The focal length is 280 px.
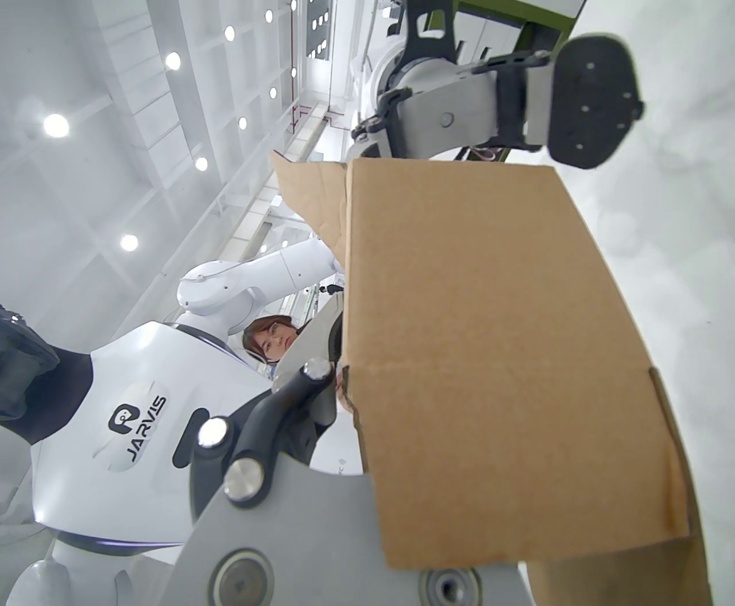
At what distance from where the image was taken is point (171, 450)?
0.993 ft

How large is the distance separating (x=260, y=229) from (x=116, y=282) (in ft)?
8.44

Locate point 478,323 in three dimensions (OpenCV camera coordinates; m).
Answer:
(0.028, 0.009, 0.067)

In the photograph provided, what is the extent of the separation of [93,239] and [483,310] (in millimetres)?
5228

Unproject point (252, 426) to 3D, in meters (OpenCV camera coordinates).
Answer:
(-0.028, 0.035, 0.067)

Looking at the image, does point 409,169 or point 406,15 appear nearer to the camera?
point 409,169

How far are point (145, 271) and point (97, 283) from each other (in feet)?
2.20

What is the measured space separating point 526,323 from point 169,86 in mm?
5783

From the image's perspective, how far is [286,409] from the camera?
0.237 feet

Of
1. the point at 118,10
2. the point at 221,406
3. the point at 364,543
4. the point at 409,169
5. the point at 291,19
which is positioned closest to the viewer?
the point at 364,543

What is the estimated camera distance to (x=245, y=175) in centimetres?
563.7

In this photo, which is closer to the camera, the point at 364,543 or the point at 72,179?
the point at 364,543

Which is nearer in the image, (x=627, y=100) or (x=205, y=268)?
(x=627, y=100)

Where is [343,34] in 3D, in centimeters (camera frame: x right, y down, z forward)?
(-39.7, -495.7, 514.7)

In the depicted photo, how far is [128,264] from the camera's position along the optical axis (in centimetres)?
403.6

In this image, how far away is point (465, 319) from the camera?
6.7 centimetres

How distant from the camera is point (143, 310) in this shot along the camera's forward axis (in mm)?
4152

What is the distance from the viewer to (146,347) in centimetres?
36.9

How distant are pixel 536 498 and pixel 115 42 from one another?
17.724ft

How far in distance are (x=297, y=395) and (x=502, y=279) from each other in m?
0.07

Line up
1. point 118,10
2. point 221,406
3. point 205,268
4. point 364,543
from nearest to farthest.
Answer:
1. point 364,543
2. point 221,406
3. point 205,268
4. point 118,10

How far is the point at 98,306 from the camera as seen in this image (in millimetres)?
3729

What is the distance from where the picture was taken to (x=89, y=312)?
362.6 cm
